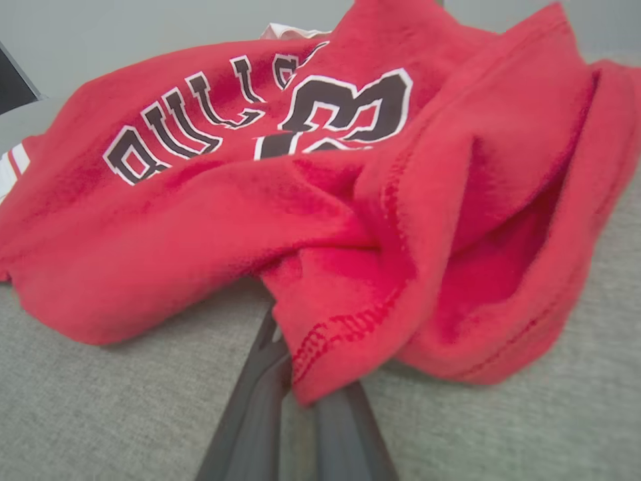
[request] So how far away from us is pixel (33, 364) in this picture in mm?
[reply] 110 mm.
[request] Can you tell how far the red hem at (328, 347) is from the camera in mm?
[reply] 69 mm.
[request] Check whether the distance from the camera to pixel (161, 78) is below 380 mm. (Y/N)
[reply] Y.
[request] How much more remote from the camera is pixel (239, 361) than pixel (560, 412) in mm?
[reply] 21 mm.
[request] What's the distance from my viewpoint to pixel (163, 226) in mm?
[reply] 111 mm.
